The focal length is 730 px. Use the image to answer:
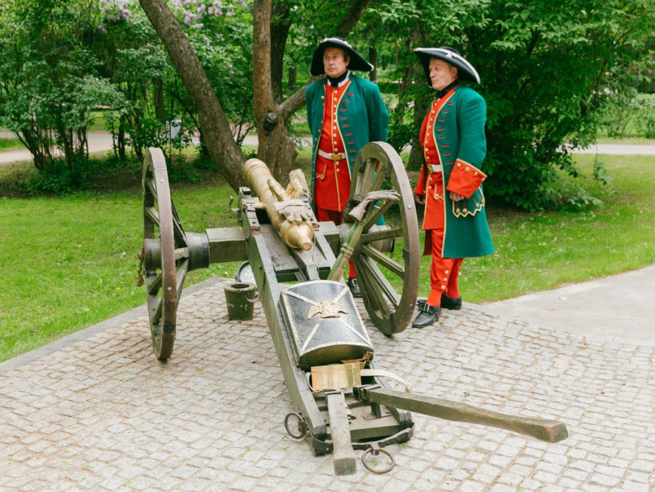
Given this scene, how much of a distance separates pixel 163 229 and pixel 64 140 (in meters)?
8.56

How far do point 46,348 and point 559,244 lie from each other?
220 inches

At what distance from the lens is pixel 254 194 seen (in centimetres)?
543

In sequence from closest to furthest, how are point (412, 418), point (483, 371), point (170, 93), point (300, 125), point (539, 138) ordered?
point (412, 418) → point (483, 371) → point (539, 138) → point (170, 93) → point (300, 125)

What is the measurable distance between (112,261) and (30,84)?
4295mm

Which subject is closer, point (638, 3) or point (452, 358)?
point (452, 358)

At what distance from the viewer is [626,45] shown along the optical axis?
919 centimetres

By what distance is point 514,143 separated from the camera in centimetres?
938

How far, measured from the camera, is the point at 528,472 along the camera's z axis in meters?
3.50

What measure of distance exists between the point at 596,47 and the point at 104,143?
1238cm

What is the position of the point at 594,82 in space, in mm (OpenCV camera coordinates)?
(3377, -2061, 9276)

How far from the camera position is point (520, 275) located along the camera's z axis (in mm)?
7052

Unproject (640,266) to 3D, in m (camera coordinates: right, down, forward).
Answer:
(3.09, 0.20, 7.24)

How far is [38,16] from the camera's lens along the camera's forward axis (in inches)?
418

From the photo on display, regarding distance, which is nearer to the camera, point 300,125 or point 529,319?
point 529,319

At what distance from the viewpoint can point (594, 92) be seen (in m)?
9.53

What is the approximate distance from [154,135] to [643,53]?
24.6 feet

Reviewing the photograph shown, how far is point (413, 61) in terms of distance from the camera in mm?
8850

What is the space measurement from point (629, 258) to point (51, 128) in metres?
8.79

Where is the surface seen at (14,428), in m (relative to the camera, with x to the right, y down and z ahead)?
(-1.69, 0.98, 3.96)

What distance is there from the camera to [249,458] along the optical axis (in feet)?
11.9

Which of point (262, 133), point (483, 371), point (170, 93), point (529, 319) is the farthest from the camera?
point (170, 93)

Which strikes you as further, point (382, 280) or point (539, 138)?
point (539, 138)
